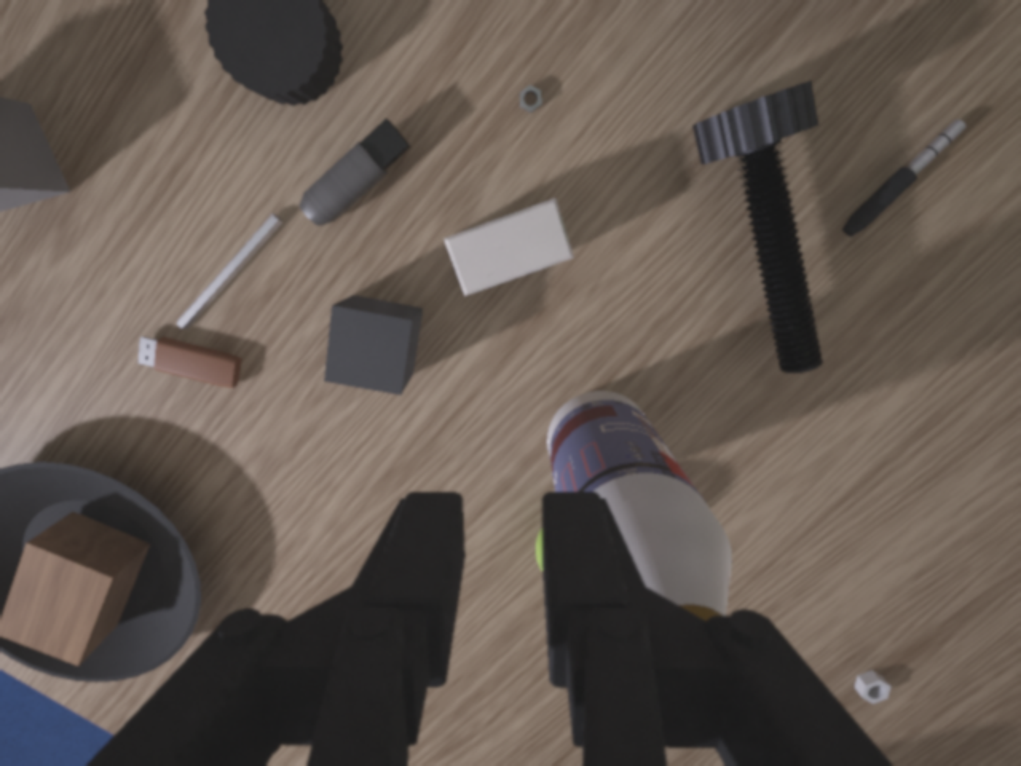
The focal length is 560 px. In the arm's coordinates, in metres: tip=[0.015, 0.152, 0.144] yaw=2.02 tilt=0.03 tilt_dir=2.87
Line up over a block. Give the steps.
Block: pixel (509, 246)
Where the gripper would land: (505, 321)
Offset right in the image ≈ 0.003 m
Offset up in the image ≈ 0.040 m
Image right, in the arm's axes = (cos(yaw), sin(yaw)) = (cos(2.02), sin(2.02)) = (-0.434, 0.901)
Image up, in the arm's axes = (-sin(yaw), cos(yaw)) = (-0.901, -0.434)
Move = offset right * image right + offset up * image up = 0.003 * (-0.434, 0.901) + 0.040 * (-0.901, -0.434) = (-0.037, -0.015) m
Goal = tip + move = (0.015, 0.152) + (-0.037, -0.015) = (-0.022, 0.137) m
Length of the move = sqrt((-0.037)^2 + (-0.015)^2) = 0.040 m
Lined up to begin with (within 0.02 m)? 0.040 >= 0.02, so no
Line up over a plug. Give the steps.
Plug: pixel (353, 174)
Where the gripper would land: (505, 321)
Offset right in the image ≈ -0.068 m
Offset up in the image ≈ 0.071 m
Image right, in the arm's axes = (cos(yaw), sin(yaw)) = (cos(2.02), sin(2.02)) = (-0.434, 0.901)
Image up, in the arm's axes = (-sin(yaw), cos(yaw)) = (-0.901, -0.434)
Move = offset right * image right + offset up * image up = -0.068 * (-0.434, 0.901) + 0.071 * (-0.901, -0.434) = (-0.034, -0.092) m
Goal = tip + move = (0.015, 0.152) + (-0.034, -0.092) = (-0.019, 0.060) m
Length of the move = sqrt((-0.034)^2 + (-0.092)^2) = 0.098 m
Lined up to begin with (within 0.02 m)? 0.098 >= 0.02, so no
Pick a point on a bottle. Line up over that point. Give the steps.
Bottle: pixel (643, 498)
Where the gripper would land: (505, 321)
Offset right in the image ≈ 0.047 m
Offset up in the image ≈ -0.039 m
Image right, in the arm's axes = (cos(yaw), sin(yaw)) = (cos(2.02), sin(2.02)) = (-0.434, 0.901)
Image up, in the arm's axes = (-sin(yaw), cos(yaw)) = (-0.901, -0.434)
Move = offset right * image right + offset up * image up = 0.047 * (-0.434, 0.901) + (-0.039) * (-0.901, -0.434) = (0.015, 0.059) m
Goal = tip + move = (0.015, 0.152) + (0.015, 0.059) = (0.030, 0.211) m
Length of the move = sqrt(0.015^2 + 0.059^2) = 0.061 m
Lined up to begin with (within 0.02 m)? 0.061 >= 0.02, so no
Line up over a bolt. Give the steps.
Bolt: pixel (771, 209)
Where the gripper would land: (505, 321)
Offset right in the image ≈ 0.117 m
Offset up in the image ≈ 0.054 m
Image right, in the arm's axes = (cos(yaw), sin(yaw)) = (cos(2.02), sin(2.02)) = (-0.434, 0.901)
Image up, in the arm's axes = (-sin(yaw), cos(yaw)) = (-0.901, -0.434)
Move = offset right * image right + offset up * image up = 0.117 * (-0.434, 0.901) + 0.054 * (-0.901, -0.434) = (-0.099, 0.082) m
Goal = tip + move = (0.015, 0.152) + (-0.099, 0.082) = (-0.084, 0.234) m
Length of the move = sqrt((-0.099)^2 + 0.082^2) = 0.129 m
Lined up to begin with (within 0.02 m)? 0.129 >= 0.02, so no
